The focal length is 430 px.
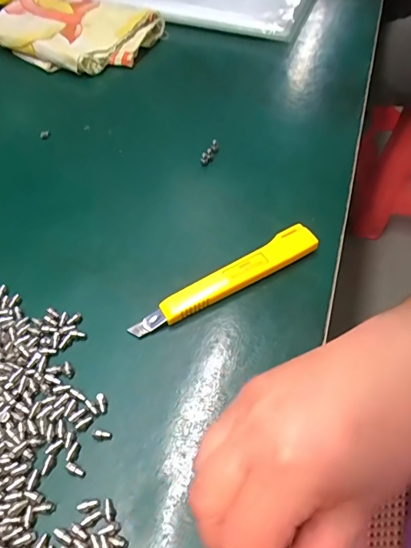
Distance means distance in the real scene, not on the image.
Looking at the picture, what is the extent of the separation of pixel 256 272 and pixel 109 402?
119mm

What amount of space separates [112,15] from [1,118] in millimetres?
173

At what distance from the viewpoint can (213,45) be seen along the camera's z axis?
47.3cm

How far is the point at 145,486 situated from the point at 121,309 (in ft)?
0.352

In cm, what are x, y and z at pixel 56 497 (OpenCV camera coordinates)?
(-7.6, 11.4, 22.1)

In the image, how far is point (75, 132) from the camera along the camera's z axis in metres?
0.389

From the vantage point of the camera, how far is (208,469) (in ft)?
0.603

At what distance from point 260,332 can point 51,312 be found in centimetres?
13.2

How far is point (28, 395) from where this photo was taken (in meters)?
0.246

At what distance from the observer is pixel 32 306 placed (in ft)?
0.927

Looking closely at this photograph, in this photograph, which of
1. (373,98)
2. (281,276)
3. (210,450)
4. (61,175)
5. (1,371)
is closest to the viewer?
(210,450)

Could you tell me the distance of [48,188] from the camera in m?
0.355

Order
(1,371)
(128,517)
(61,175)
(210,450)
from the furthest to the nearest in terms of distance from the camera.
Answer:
(61,175) > (1,371) > (128,517) > (210,450)

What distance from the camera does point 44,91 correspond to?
43.1 cm

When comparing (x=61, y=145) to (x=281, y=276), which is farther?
(x=61, y=145)

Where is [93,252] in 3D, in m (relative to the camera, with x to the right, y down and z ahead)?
(-0.080, -0.015, 0.309)

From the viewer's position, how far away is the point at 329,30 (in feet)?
1.583

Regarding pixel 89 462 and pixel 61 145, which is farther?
pixel 61 145

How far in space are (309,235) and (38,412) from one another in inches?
7.88

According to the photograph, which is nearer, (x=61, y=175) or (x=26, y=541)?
(x=26, y=541)

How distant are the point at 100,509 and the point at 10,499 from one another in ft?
0.150

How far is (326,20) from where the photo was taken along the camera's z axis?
496 mm

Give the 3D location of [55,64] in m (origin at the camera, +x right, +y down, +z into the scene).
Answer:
(-0.153, -0.213, 0.440)
